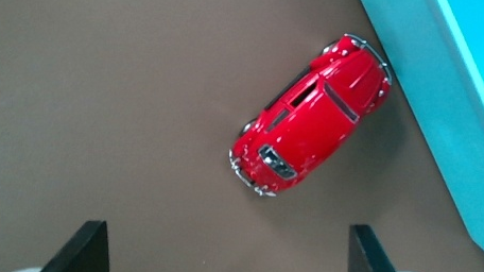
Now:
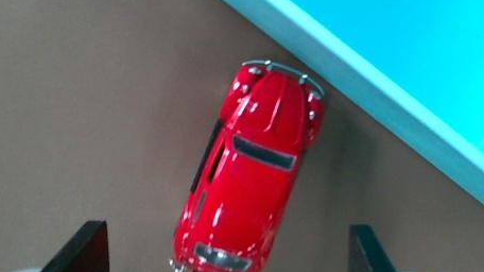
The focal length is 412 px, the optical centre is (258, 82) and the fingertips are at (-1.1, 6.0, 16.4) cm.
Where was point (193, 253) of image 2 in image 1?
[257, 151]
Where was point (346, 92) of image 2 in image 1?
[407, 89]
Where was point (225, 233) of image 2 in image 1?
[289, 146]
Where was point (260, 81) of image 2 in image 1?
[356, 52]
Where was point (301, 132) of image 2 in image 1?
[369, 101]
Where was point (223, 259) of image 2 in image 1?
[276, 165]
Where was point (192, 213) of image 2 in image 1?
[267, 122]
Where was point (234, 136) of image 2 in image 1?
[324, 81]
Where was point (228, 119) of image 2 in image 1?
[319, 69]
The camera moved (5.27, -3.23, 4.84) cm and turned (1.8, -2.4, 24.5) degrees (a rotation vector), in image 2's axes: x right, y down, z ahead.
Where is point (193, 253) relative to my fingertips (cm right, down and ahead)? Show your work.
In image 1: (257, 151)
Lens distortion: small
Corrected for the turn = (257, 151) rotated by (-1.8, 2.4, -24.5) degrees = (305, 155)
Parallax in x = 305 - 193 = 112 px
Pixels from centre = 305 - 258 = 47 px
Depth = (focal length * move right - pixels from centre * move ahead) / parallax = (412 * 5.27 - 47 * 4.84) / 112 = (2171.24 - 227.48) / 112 = 1943.76 / 112 = 17.4 cm
Right of the camera = (x - centre x) * depth / focal length = (193 - 258) * 17.4 / 412 = -2.7 cm
Down from the camera = (y - centre y) * depth / focal length = (253 - 82) * 17.4 / 412 = 7.2 cm
From the fingertips = (right, down, depth) - fingertips = (-2.7, 7.2, 17.4) - (-1.1, 6.0, 16.4) = (-1.6, 1.2, 1.0) cm
If I closed now, would that point be between the fingertips? maybe
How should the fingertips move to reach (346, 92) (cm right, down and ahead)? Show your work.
In image 1: (407, 89)
Lens distortion: small
Corrected for the turn = (407, 89) rotated by (-1.8, 2.4, -24.5) degrees = (418, 35)
Parallax in x = 418 - 346 = 72 px
Pixels from centre = 418 - 258 = 160 px
Depth = (focal length * move right - pixels from centre * move ahead) / parallax = (412 * 5.27 - 160 * 4.84) / 72 = (2171.24 - 774.4) / 72 = 1396.84 / 72 = 19.4 cm
Right of the camera = (x - centre x) * depth / focal length = (346 - 258) * 19.4 / 412 = 4.1 cm
Down from the camera = (y - centre y) * depth / focal length = (92 - 82) * 19.4 / 412 = 0.5 cm
From the fingertips = (right, down, depth) - fingertips = (4.1, 0.5, 19.4) - (-1.1, 6.0, 16.4) = (5.2, -5.5, 3.0) cm
If I closed now, would that point be between the fingertips? no
